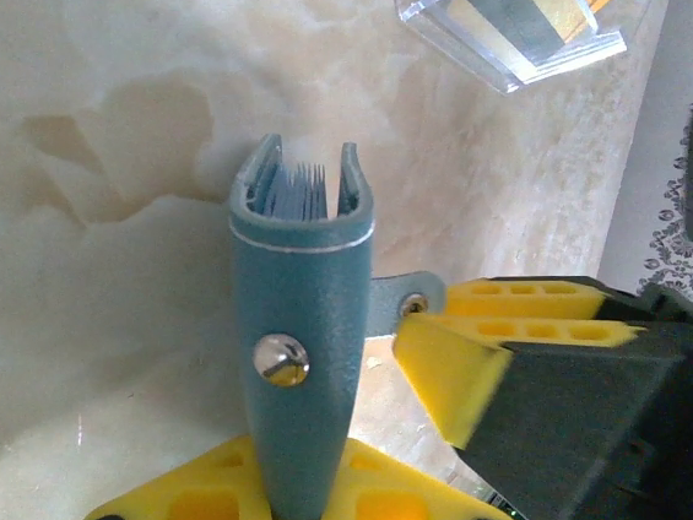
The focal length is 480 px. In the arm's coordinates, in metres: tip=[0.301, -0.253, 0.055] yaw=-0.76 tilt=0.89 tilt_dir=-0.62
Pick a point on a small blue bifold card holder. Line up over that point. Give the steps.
Small blue bifold card holder: pixel (301, 299)
Going straight down, the gripper lands at: (170, 394)
Gap right in the image ~ -0.020 m, after correcting for the viewing angle (in raw pixels, the point is right of the landing spot)
Gap up in the image ~ 0.044 m
Image right, in the arm's axes = (cos(yaw), sin(yaw)) = (cos(-0.76), sin(-0.76)) = (0.725, -0.689)
Image up, in the arm's axes = (-sin(yaw), cos(yaw)) = (0.689, 0.725)
Move = gap right * image right + gap up * image up = -0.020 * (0.725, -0.689) + 0.044 * (0.689, 0.725) = (0.016, 0.046) m
New position = tip + move = (0.301, -0.253) + (0.016, 0.046) = (0.317, -0.207) m
Length of the move = sqrt(0.016**2 + 0.046**2) = 0.049 m
Lined up before the move (within 0.02 m)? 0.049 >= 0.02, so no
